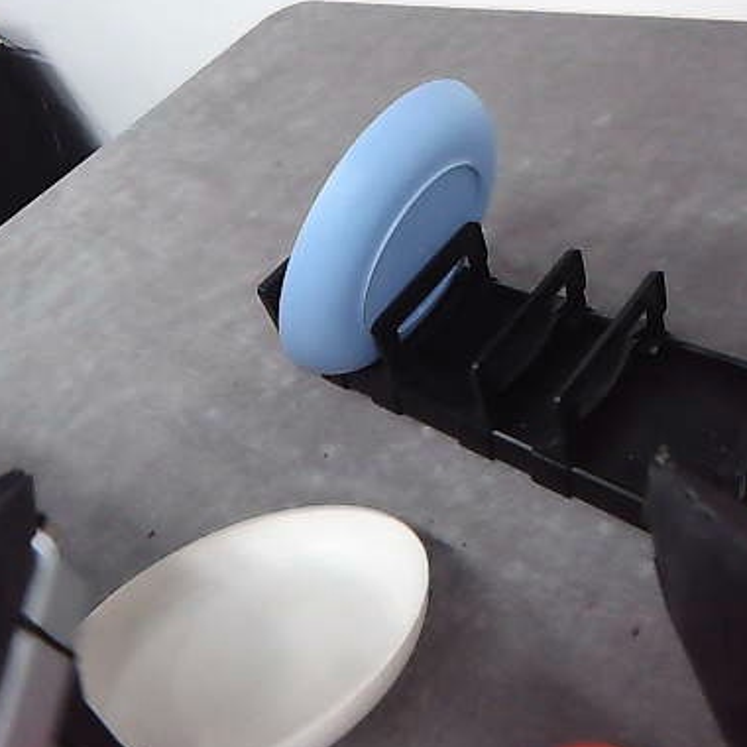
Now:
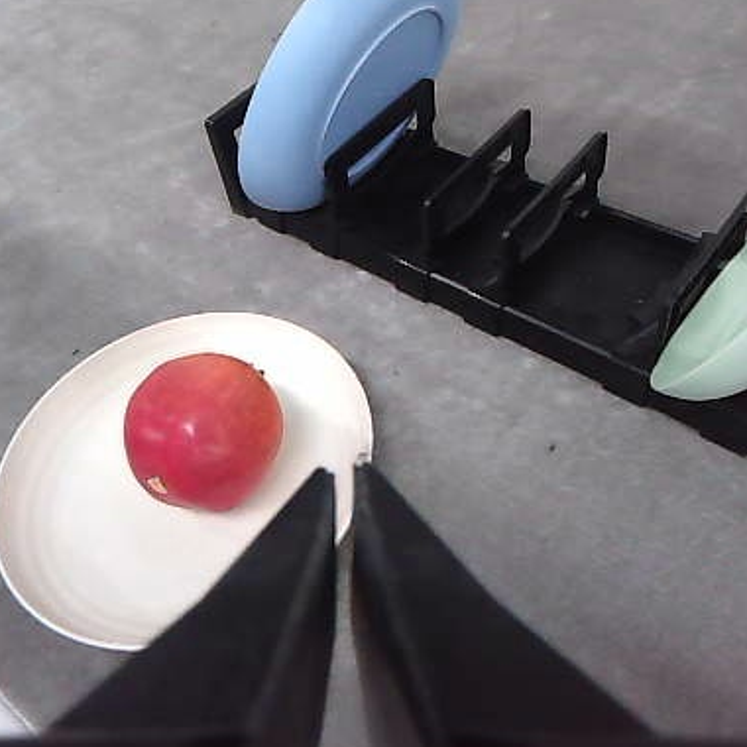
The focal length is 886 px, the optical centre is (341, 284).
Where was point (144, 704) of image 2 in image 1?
on the gripper
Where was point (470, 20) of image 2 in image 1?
[528, 134]
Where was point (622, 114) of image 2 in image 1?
[692, 224]
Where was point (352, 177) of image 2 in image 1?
[404, 332]
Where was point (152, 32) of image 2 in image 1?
[221, 179]
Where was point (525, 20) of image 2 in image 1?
[585, 127]
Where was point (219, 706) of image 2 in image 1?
on the gripper
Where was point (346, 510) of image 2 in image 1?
on the gripper
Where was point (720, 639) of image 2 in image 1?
out of view
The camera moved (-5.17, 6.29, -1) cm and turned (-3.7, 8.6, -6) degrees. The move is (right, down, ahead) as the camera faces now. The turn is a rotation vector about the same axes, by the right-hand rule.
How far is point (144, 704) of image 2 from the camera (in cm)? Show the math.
In image 1: it moves with the camera, so can't triangulate
Estimated depth ≈ 6.9 cm
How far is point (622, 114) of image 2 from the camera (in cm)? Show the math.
In image 1: (692, 224)
Lens distortion: small
With the camera's turn undone = (692, 224) rotated by (3.7, -8.6, 6) degrees = (554, 199)
Shift in y = 199 - 114 = 85 px
Pixels from centre = 199 - 284 = -85 px
Depth = (focal length × move down - pixels from centre × move ahead) / shift = (886 × 6.29 - (-85) × (-1)) / 85 = (5572.94 - 85) / 85 = 5487.94 / 85 = 64.6 cm
